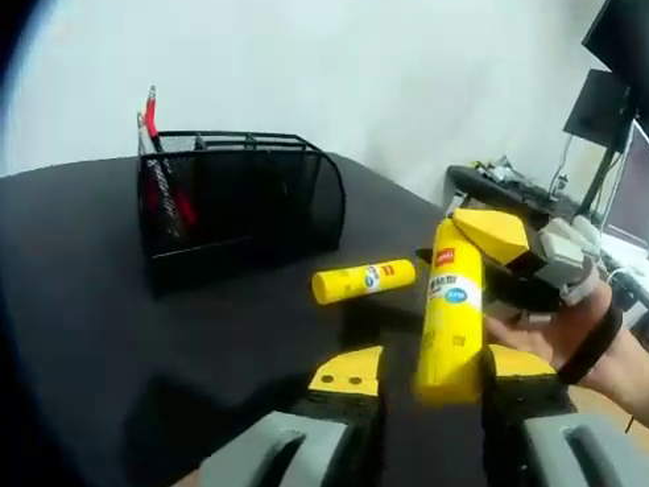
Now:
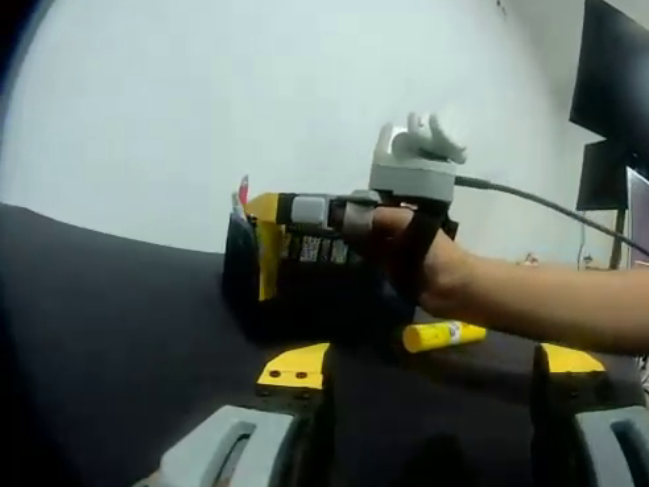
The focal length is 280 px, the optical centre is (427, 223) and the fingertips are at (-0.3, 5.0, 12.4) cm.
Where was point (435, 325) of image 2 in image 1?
[348, 271]
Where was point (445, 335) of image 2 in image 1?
[360, 285]
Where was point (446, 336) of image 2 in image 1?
[361, 285]
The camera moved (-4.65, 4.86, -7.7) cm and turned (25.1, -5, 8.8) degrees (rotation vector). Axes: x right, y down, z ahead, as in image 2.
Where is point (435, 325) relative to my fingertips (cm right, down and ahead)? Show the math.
In image 1: (348, 271)
Lens distortion: small
Without the rotation = (348, 271) rotated by (-25.1, 5, -8.8) degrees = (381, 428)
Disparity in y = 428 - 325 = 103 px
Pixels from centre = 428 - 223 = 205 px
Depth = (focal length * move down - pixels from centre * move ahead) / disparity = (280 * 4.86 - 205 * (-7.7)) / 103 = (1360.8 - (-1578.5)) / 103 = 2939.3 / 103 = 28.5 cm
Right of the camera: about 0.9 cm
Down from the camera: about 10.9 cm
From the fingertips = (right, down, depth) - fingertips = (0.9, 10.9, 28.5) - (-0.3, 5.0, 12.4) = (1.2, 5.9, 16.1) cm
Between the fingers? no
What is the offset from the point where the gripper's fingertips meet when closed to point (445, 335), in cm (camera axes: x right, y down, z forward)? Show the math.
In image 1: (360, 285)
Lens distortion: small
Without the rotation = (360, 285) rotated by (-25.1, 5, -8.8) degrees = (396, 446)
Disparity in y = 446 - 335 = 111 px
Pixels from centre = 446 - 223 = 223 px
Depth = (focal length * move down - pixels from centre * move ahead) / disparity = (280 * 4.86 - 223 * (-7.7)) / 111 = (1360.8 - (-1717.1)) / 111 = 3077.9 / 111 = 27.7 cm
Right of the camera: about 1.9 cm
Down from the camera: about 11.8 cm
From the fingertips = (right, down, depth) - fingertips = (1.9, 11.8, 27.7) - (-0.3, 5.0, 12.4) = (2.2, 6.8, 15.3) cm
Between the fingers? no
